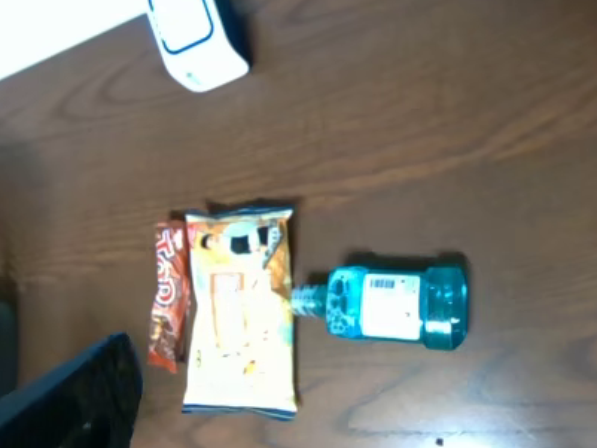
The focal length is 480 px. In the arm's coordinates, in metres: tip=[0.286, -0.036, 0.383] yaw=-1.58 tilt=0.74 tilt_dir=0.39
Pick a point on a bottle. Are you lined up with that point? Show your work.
Bottle: pixel (377, 304)
Going straight down, the gripper lands at: (507, 315)
Gap right in the picture: about -0.119 m
Gap up in the picture: about 0.009 m
Picture right, in the arm's axes = (cos(yaw), sin(yaw)) = (cos(-1.58), sin(-1.58)) = (-0.009, -1.000)
Picture up, in the arm's axes = (-sin(yaw), cos(yaw)) = (1.000, -0.009)
Move = gap right * picture right + gap up * picture up = -0.119 * (-0.009, -1.000) + 0.009 * (1.000, -0.009) = (0.010, 0.119) m
Goal = tip + move = (0.286, -0.036) + (0.010, 0.119) = (0.296, 0.083) m
Distance to move = sqrt(0.010^2 + 0.119^2) = 0.119 m
Lined up (within 0.02 m)? 0.119 >= 0.02, so no
